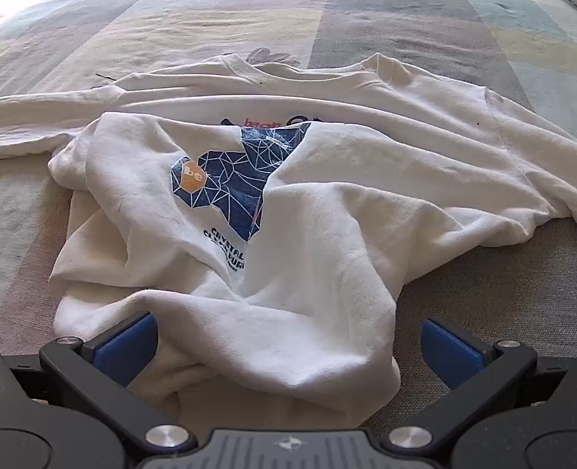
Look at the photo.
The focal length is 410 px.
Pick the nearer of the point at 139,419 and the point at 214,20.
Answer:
The point at 139,419 sits closer.
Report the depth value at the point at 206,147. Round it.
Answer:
0.27 m.
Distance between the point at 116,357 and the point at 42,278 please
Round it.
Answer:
That's roughly 0.19 m.
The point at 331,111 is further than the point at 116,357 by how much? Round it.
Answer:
By about 0.22 m.
